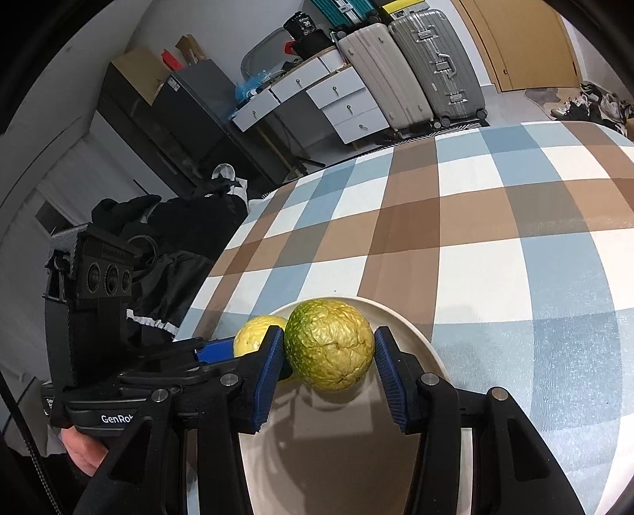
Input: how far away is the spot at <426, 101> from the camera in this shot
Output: Around 109.7cm.
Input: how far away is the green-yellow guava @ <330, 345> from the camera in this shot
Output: Around 10.0cm.
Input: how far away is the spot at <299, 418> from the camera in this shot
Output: Around 14.5cm.
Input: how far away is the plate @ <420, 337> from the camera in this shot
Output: Around 11.2cm.
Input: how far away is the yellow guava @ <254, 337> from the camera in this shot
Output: Around 15.1cm.
